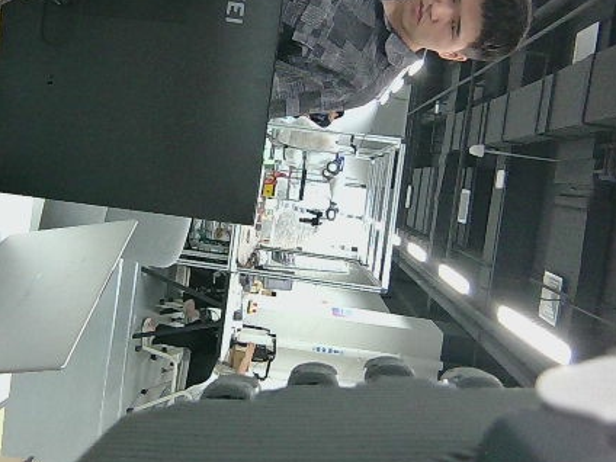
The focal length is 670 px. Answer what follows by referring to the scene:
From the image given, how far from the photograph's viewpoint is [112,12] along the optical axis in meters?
0.727

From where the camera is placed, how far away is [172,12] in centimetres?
72.6

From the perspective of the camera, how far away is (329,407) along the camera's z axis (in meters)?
0.110

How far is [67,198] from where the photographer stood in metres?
0.765

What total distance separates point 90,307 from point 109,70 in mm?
281

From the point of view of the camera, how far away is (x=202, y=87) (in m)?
0.736

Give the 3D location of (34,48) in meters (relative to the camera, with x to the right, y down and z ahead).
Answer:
(-0.309, -0.206, 0.734)

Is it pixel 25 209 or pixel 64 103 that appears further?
pixel 25 209

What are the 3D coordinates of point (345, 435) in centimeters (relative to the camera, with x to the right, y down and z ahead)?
(0.5, 3.0, 10.1)

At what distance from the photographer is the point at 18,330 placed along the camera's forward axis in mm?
810

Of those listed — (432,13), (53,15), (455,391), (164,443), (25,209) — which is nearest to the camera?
(164,443)

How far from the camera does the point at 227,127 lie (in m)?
0.742

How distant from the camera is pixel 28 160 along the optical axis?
755 mm

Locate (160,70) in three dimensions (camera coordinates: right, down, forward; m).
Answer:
(-0.164, -0.178, 0.733)

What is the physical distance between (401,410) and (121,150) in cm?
68.7

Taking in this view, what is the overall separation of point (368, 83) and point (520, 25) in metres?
0.312

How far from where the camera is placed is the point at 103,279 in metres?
0.826

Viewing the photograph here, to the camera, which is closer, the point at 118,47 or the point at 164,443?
the point at 164,443

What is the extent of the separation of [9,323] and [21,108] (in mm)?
271

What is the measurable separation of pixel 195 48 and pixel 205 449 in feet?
2.238

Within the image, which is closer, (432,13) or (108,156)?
(108,156)

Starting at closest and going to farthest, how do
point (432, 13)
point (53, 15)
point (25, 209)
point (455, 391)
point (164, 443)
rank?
point (164, 443), point (455, 391), point (53, 15), point (25, 209), point (432, 13)

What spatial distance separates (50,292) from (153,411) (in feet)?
2.586
